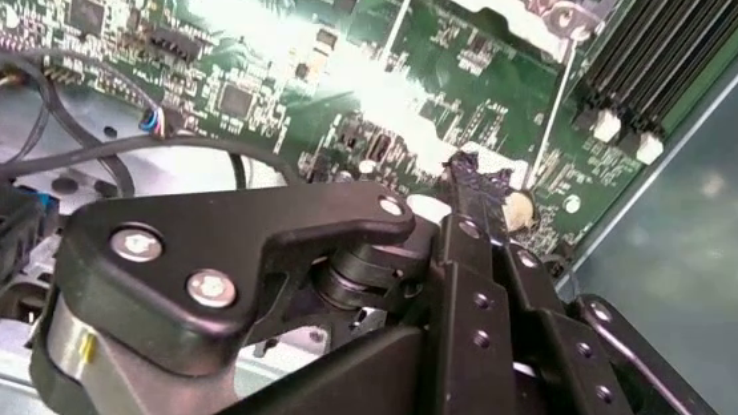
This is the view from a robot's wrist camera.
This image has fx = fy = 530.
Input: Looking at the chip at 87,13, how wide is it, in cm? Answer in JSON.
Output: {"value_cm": 1.2}
